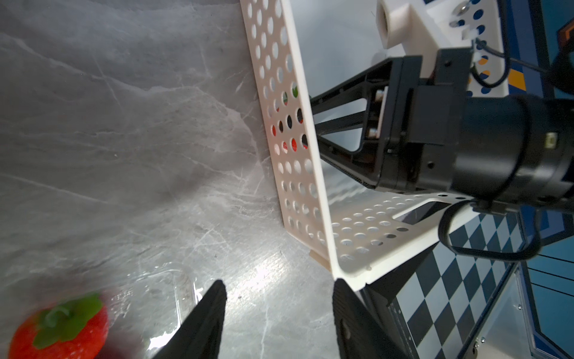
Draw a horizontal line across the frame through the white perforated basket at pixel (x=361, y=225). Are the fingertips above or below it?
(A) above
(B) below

(B) below

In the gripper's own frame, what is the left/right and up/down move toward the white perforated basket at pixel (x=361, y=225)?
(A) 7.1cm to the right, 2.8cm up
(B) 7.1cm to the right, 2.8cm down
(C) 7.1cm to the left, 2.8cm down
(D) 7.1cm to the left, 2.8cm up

(B) 7.1cm to the right, 2.8cm down

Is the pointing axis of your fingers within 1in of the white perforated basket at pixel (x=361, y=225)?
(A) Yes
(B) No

(B) No

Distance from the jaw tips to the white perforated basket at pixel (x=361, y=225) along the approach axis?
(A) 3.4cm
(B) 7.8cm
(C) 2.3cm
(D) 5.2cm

(B) 7.8cm

